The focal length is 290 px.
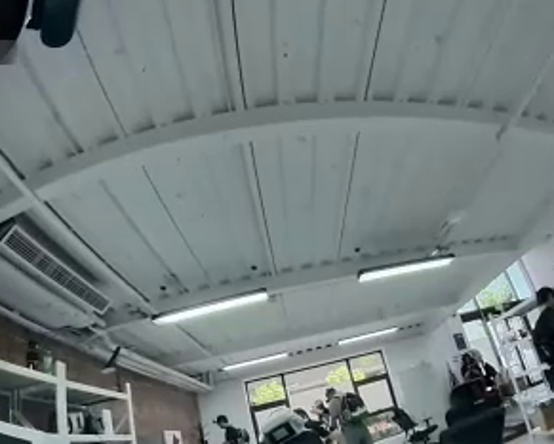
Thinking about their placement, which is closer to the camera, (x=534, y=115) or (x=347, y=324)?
(x=534, y=115)

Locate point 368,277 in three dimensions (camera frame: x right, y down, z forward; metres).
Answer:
(0.918, 0.533, 2.820)

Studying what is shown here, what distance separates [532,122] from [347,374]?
3.633 m

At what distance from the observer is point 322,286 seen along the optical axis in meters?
3.489

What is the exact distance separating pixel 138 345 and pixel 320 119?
371.4cm

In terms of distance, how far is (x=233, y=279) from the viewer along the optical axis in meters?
3.173

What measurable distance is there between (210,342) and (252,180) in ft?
9.588

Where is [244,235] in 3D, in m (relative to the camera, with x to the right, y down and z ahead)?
(-0.289, 0.113, 2.682)

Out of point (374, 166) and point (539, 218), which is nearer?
point (374, 166)

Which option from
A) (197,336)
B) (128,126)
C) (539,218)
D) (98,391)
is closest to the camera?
(128,126)

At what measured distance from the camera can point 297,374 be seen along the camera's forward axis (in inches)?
144.45

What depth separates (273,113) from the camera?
1789 mm

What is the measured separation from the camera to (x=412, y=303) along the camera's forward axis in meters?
3.812

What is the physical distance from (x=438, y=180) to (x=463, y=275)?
210.9 cm

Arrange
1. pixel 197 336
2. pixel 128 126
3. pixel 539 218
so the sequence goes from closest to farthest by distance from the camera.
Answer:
pixel 128 126 → pixel 539 218 → pixel 197 336

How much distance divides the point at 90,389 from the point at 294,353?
2.637 metres

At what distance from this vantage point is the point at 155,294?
308.2cm

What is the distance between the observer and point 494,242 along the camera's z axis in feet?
10.599

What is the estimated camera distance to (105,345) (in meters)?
3.031

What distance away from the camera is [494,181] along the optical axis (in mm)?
2456

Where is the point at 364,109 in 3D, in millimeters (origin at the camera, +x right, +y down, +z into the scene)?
(500, -712, 1791)

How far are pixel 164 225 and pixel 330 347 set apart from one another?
9.093ft

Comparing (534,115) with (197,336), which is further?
(197,336)
